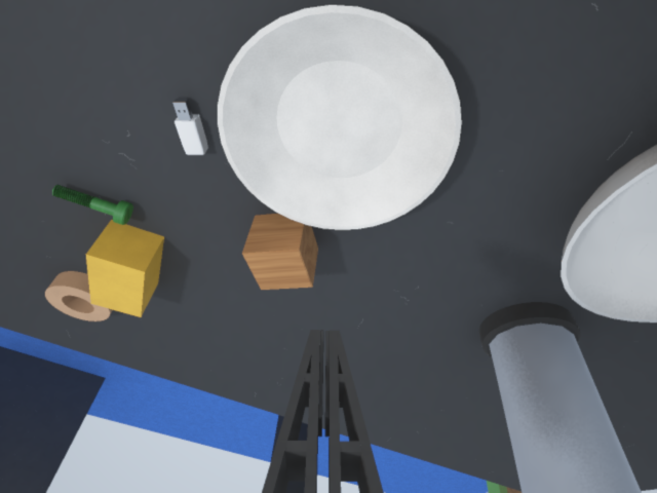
What's the fingertip-to-target distance if the target is the roll of tape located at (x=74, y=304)? In inches, please.
Answer:
15.1 inches
What's the along-axis gap between the gripper tips and the plate located at (x=339, y=117)? In inches, please.
Answer:
5.8 inches
How far forward of the tool tip is the plug, along the tool axis? In inches, please.
Answer:
5.9 inches
With 12 inches more along my pointing direction, would I still be short of the spot at (x=120, y=292)?
Answer:
no
Please tell me the depth of the block located at (x=280, y=252) as seen from the camera. In inches, please.
Answer:
10.6 inches
What is the lateral distance, with direction, from the gripper tips to the block located at (x=124, y=268)? In inches, please.
Answer:
left 6.5 inches
